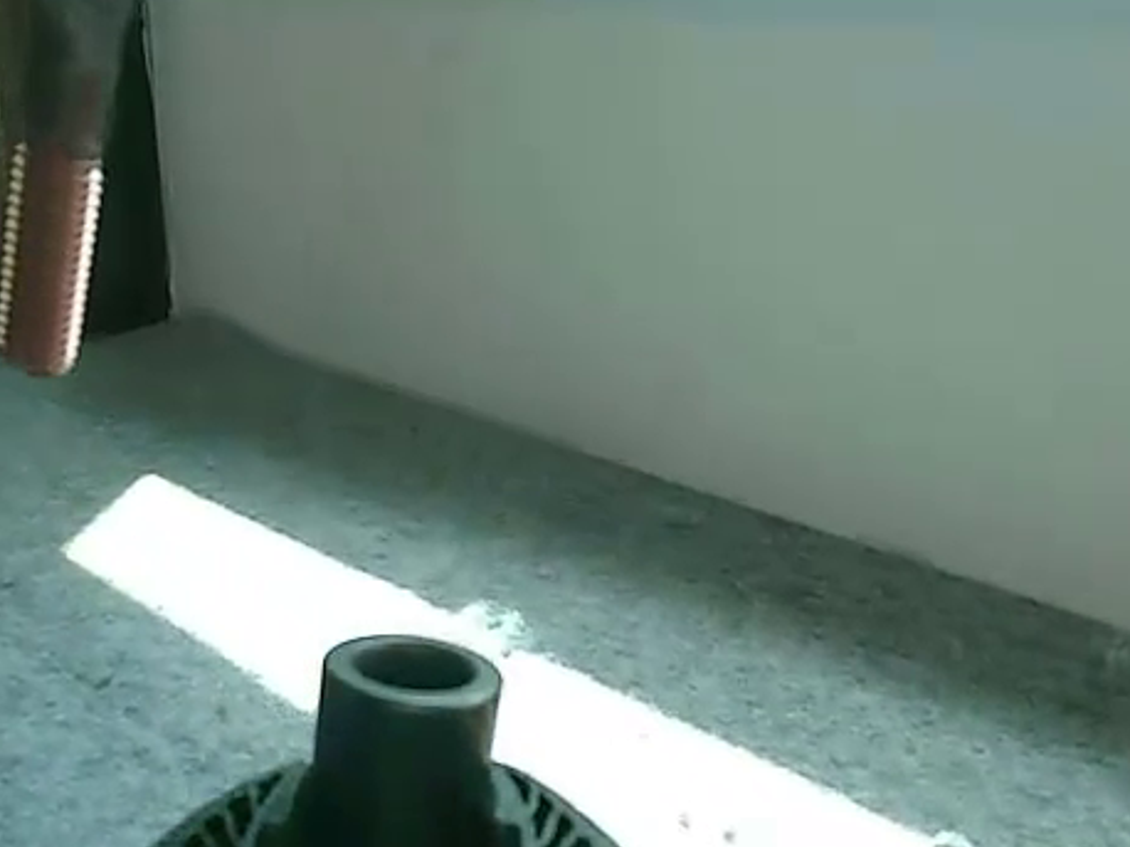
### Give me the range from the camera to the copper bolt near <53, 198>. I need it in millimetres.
Estimated at 128 mm.

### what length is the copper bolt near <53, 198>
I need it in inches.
Roughly 1.0 in.

